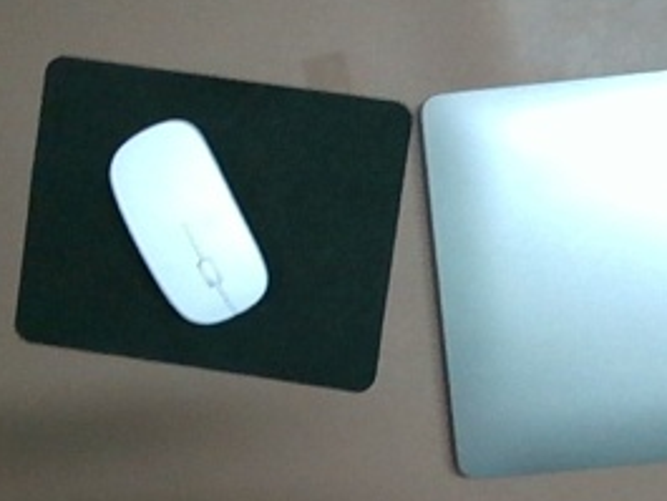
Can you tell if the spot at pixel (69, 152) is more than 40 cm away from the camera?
yes
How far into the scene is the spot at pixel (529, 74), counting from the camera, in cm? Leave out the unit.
52.4
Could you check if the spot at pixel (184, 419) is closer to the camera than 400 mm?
no
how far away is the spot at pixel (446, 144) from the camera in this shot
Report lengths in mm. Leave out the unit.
524
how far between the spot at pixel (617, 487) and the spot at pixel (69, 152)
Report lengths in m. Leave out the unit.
0.356
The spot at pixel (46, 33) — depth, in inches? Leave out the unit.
21.7
